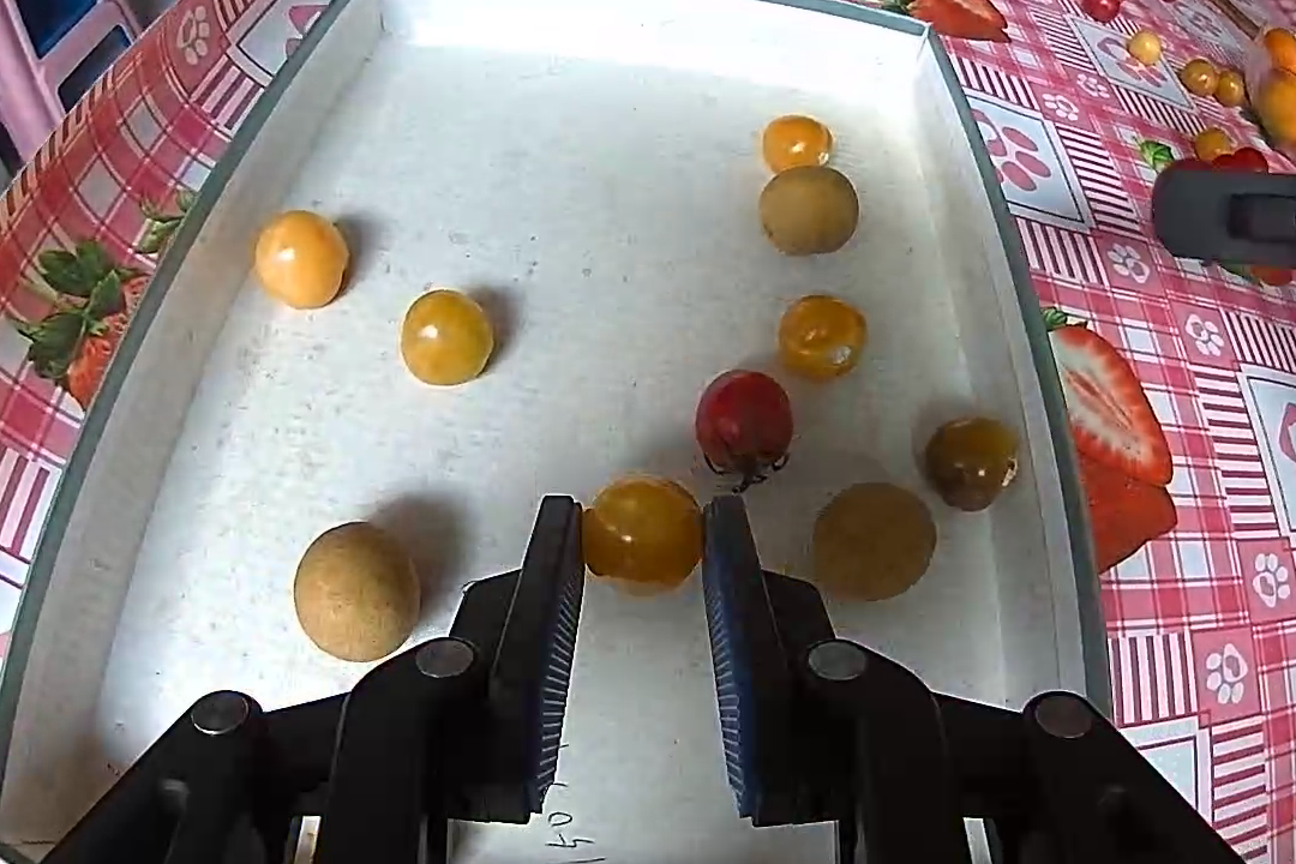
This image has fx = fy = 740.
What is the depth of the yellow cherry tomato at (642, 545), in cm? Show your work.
Real span ≈ 1.9 cm
Endpoints: (642, 475), (642, 592)
Apparent span = 592 − 475 = 117 px
Depth = focal length × real span ÷ apparent span = 740 × 1.9 ÷ 117 = 12.0 cm
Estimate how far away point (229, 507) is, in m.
0.148
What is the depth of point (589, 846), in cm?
11.6
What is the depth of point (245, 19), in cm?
21.8
